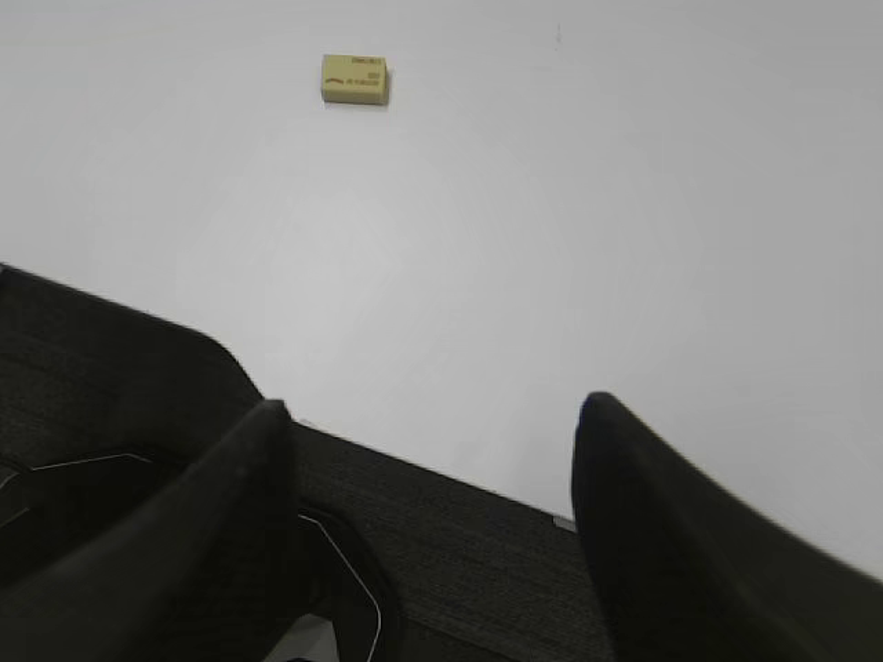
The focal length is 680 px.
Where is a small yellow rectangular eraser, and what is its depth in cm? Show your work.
Position in the image: (353, 79)
Endpoints: (322, 79), (387, 79)
Size in the image = 387 − 322 = 65 px
Real size ≈ 3.2 cm
Distance = focal length × real size ÷ size in the image = 680 × 3.2 ÷ 65 = 33.5 cm
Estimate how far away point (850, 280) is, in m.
0.32
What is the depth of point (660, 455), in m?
0.10
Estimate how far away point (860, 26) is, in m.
0.36
